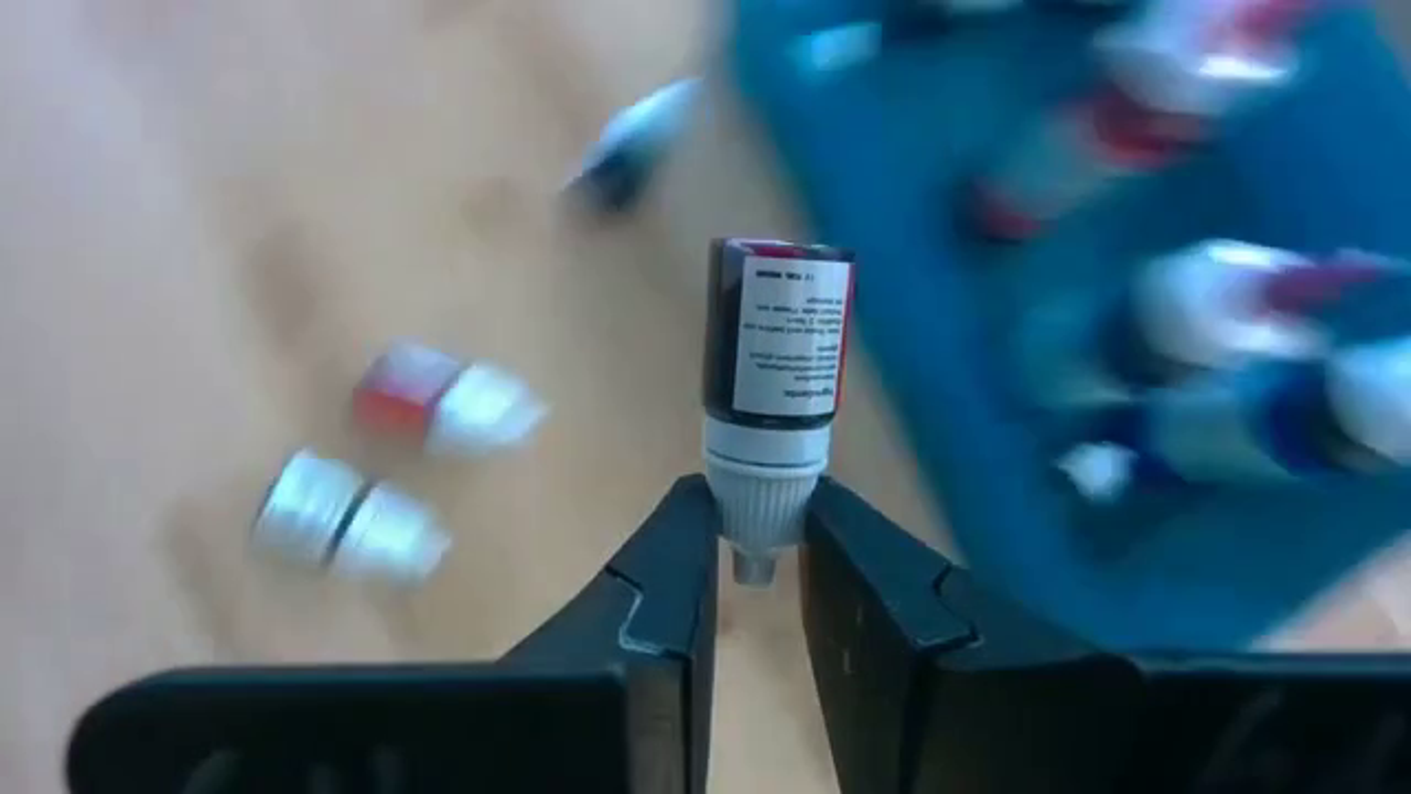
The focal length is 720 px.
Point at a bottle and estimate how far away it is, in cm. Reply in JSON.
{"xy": [781, 283], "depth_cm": 8.6}
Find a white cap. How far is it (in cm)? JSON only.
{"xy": [766, 464], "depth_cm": 9.0}
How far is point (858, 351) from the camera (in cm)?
24.4
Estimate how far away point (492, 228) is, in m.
0.224
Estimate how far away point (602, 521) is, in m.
0.217
